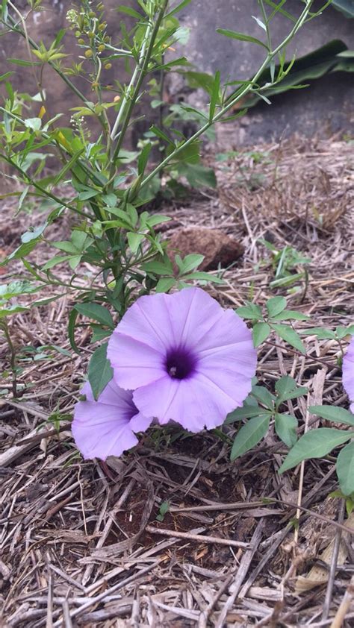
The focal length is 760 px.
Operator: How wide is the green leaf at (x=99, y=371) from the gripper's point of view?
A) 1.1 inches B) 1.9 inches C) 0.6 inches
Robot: C) 0.6 inches
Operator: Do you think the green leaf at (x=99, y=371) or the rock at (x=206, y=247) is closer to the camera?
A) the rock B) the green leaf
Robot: B) the green leaf
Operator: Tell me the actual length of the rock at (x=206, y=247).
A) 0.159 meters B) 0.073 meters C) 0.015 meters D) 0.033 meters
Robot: B) 0.073 meters
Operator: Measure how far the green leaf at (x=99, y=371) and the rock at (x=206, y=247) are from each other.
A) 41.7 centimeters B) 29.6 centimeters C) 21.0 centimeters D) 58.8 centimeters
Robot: B) 29.6 centimeters
